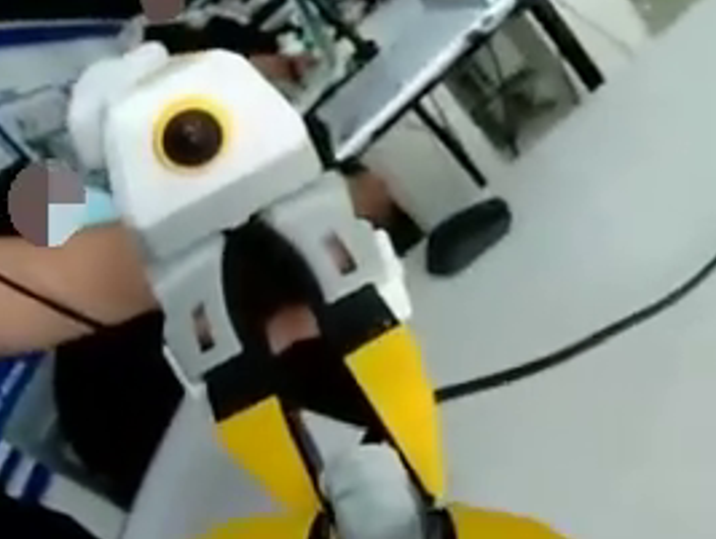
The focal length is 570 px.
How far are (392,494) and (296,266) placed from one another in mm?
93

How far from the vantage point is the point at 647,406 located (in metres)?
0.287

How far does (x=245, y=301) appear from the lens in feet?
0.661

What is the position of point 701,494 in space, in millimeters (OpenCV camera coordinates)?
(166, 113, 225)

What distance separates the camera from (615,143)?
1.623 feet

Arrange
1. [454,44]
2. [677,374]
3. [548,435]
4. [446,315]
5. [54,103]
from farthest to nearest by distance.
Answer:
[54,103]
[454,44]
[446,315]
[548,435]
[677,374]

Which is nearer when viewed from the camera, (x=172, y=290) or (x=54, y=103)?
(x=172, y=290)

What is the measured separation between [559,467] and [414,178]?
1751mm

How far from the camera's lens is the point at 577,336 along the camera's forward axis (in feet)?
1.210

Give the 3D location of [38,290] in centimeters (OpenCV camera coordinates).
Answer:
(-20.3, 1.6, 32.1)

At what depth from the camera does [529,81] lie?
95.71 inches

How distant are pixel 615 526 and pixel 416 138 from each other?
178.3 cm

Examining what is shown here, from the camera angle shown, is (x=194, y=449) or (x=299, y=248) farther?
(x=194, y=449)

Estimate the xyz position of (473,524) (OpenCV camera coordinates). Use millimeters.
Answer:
(21, 46, 94)

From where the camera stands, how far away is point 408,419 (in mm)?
143

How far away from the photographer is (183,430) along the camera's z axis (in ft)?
1.115

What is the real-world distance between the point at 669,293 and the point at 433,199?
5.657 feet

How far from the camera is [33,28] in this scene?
9.046 ft

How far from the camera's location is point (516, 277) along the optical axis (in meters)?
0.471

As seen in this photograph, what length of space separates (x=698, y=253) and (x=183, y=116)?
1.082 feet

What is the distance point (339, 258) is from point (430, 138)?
1814mm

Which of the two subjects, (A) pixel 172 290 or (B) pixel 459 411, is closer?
(A) pixel 172 290

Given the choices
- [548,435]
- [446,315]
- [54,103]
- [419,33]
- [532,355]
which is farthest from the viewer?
[54,103]
